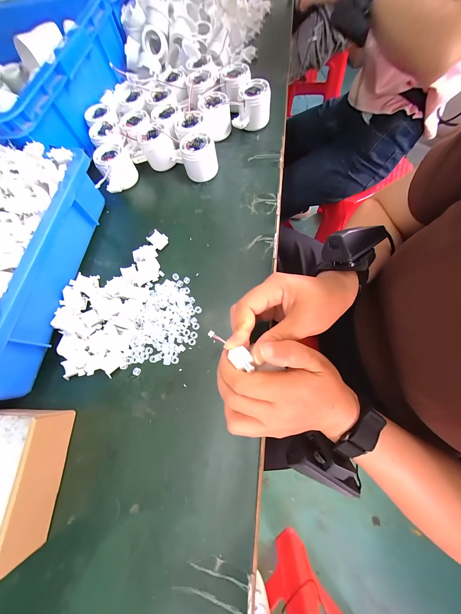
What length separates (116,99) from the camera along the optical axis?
15.46 inches

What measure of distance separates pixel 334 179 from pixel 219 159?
0.436 meters

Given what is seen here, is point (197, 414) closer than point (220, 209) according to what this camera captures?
Yes

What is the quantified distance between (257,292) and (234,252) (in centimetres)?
14.6

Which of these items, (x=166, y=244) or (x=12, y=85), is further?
(x=12, y=85)

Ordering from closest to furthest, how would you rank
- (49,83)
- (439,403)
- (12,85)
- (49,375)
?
(439,403)
(49,375)
(49,83)
(12,85)

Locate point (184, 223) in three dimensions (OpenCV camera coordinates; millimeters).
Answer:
(-76, -140, 337)

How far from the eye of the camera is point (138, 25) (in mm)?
438

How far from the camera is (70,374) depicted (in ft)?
0.876

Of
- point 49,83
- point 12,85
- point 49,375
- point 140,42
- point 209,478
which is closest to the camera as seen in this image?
point 209,478

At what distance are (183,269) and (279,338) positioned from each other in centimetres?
19.3

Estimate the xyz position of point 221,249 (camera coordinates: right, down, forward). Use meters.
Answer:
(-0.014, -0.089, 0.317)

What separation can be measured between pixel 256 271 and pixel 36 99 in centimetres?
42.8

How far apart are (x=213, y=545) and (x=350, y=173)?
0.852m

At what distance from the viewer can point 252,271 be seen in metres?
0.303

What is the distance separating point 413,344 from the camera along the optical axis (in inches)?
7.81

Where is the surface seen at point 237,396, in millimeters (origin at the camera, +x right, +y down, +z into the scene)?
(6, 76, 171)

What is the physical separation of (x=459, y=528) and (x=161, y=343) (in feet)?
1.181

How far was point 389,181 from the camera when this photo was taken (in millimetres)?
713

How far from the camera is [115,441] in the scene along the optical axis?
0.813 feet

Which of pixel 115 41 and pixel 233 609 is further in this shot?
pixel 115 41

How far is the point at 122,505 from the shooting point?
0.224 m

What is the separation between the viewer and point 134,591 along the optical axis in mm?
198
